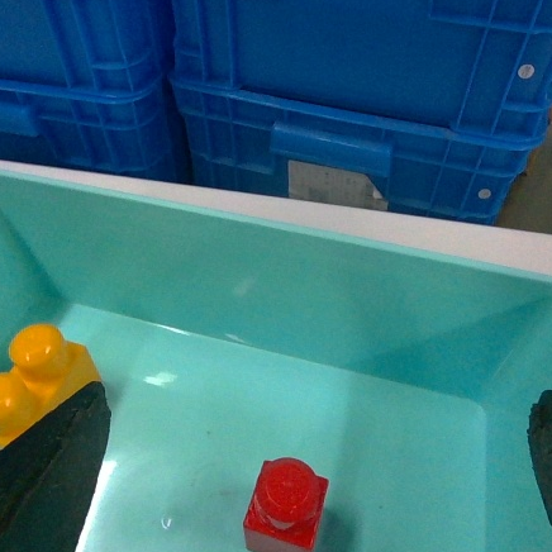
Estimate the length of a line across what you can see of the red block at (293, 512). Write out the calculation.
Physical size ≈ 3.1 cm
Edges: (251, 502), (321, 519)
Apparent size = √((321 − 251)² + (519 − 502)²) = 72 px
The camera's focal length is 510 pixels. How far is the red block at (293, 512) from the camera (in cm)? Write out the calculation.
Distance from the camera = focal length × physical size ÷ apparent size = 510 × 3.1 ÷ 72 = 22.0 cm
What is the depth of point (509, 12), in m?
0.327
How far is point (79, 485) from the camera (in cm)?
8.5
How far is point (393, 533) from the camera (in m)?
0.249
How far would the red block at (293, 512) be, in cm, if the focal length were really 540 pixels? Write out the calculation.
Distance from the camera = focal length × physical size ÷ apparent size = 540 × 3.1 ÷ 72 = 23.2 cm
